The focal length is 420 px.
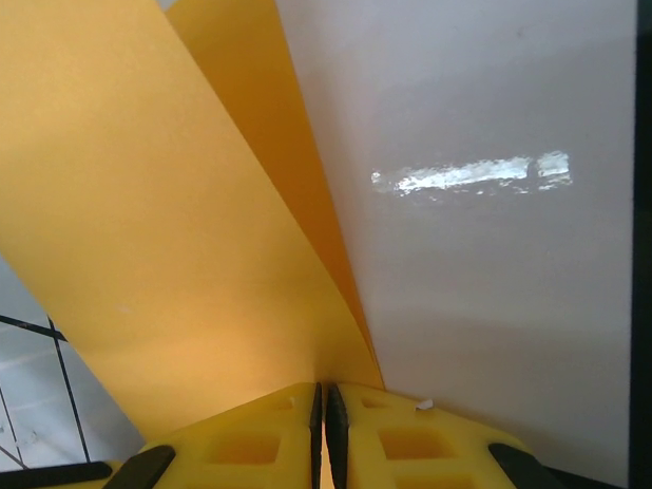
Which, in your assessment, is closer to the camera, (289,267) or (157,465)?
(157,465)

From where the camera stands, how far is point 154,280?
101mm

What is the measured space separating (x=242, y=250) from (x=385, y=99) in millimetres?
41

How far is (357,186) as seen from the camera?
3.02 inches

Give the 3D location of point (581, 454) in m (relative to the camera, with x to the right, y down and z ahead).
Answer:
(0.040, 0.033, 0.065)

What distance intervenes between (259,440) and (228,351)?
3.2 centimetres

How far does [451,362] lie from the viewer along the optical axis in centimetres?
7.4

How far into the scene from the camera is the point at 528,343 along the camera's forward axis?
6.6 centimetres

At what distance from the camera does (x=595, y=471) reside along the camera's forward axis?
0.213ft

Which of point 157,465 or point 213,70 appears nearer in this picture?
point 157,465

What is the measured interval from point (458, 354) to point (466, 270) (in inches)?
0.61

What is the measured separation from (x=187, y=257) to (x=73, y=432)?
153 mm

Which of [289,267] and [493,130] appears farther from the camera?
[289,267]

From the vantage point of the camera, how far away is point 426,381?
78 millimetres

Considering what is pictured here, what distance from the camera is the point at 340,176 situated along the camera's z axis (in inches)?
3.07

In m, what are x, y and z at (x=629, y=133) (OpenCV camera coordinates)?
(0.039, -0.014, 0.053)

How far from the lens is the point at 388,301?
0.079 metres

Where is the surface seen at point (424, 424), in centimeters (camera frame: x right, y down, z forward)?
(1.7, 3.0, 7.0)

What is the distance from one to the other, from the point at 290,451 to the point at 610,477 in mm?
49

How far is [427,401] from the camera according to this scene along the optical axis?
77 mm

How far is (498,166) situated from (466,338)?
0.096ft
